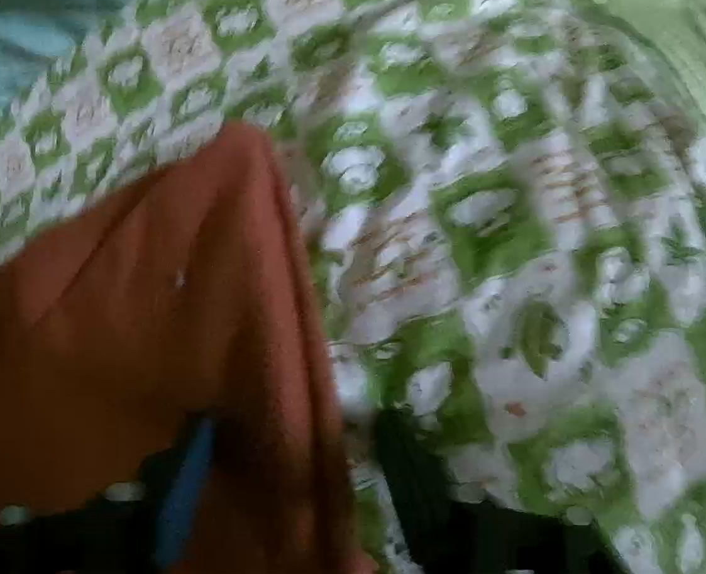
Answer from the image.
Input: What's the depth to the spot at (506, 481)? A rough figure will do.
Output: I'd estimate 10cm.
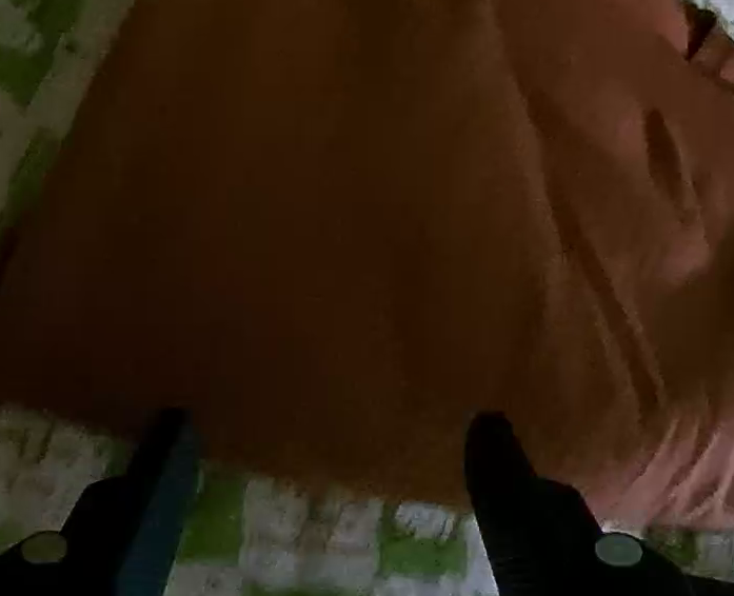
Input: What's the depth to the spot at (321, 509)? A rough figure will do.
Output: I'd estimate 17cm.
